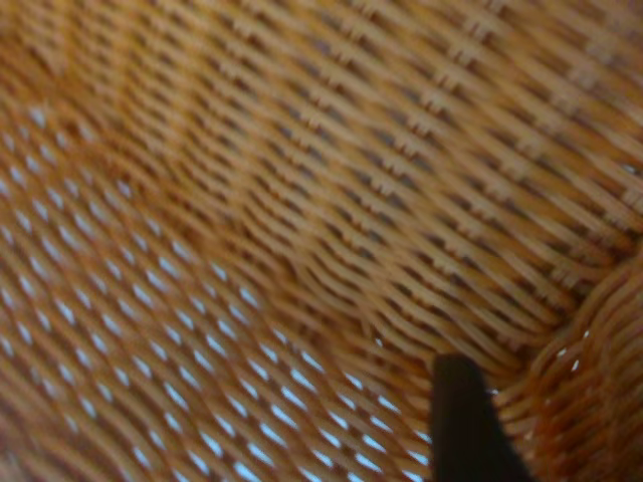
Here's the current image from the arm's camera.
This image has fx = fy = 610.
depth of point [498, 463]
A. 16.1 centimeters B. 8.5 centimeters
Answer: B
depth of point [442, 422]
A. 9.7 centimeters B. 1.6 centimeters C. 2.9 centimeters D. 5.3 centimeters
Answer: A
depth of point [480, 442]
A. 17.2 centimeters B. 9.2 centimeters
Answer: B
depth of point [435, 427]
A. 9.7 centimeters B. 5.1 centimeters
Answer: A
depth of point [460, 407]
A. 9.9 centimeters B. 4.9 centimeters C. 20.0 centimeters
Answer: A
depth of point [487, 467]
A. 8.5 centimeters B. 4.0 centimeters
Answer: A
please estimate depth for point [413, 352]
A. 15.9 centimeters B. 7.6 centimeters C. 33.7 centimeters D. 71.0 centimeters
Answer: A
